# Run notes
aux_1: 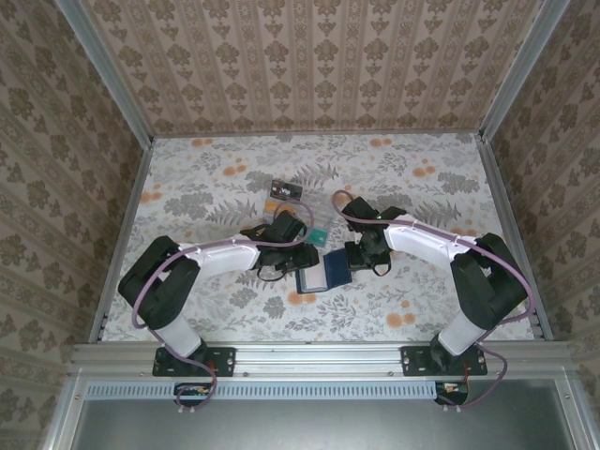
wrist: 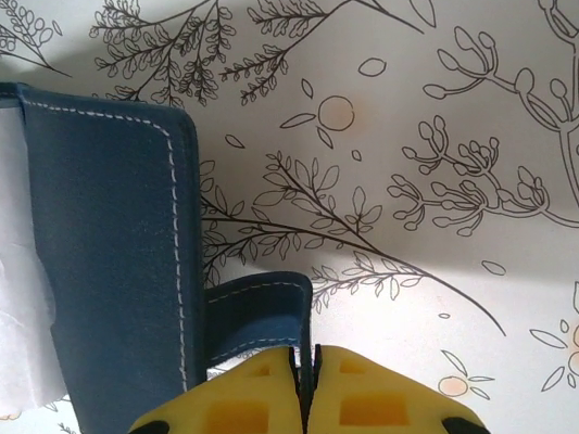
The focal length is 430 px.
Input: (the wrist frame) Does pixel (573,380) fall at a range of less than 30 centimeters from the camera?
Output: Yes.
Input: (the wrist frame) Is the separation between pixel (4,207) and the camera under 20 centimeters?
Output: Yes.
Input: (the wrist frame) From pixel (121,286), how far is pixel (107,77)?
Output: Approx. 5.5 centimeters.
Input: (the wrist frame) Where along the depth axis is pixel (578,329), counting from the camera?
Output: Approx. 11.4 centimeters.
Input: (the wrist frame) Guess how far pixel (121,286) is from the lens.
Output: Approx. 10.2 centimeters.
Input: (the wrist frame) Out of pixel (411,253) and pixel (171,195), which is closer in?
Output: Pixel (171,195).
